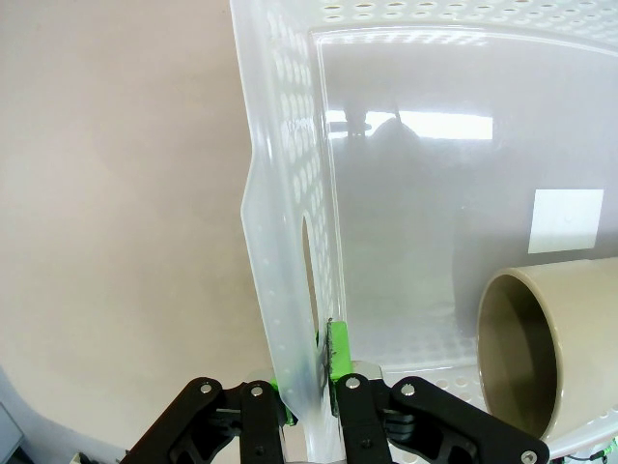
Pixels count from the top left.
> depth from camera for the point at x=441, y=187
15.5 centimetres.
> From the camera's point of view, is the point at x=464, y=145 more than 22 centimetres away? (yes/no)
No.
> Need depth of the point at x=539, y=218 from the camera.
15.4 centimetres.
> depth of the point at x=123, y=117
16.1 centimetres.
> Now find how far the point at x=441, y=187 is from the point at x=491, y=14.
8.5 centimetres.
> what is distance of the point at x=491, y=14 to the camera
11.6 centimetres.
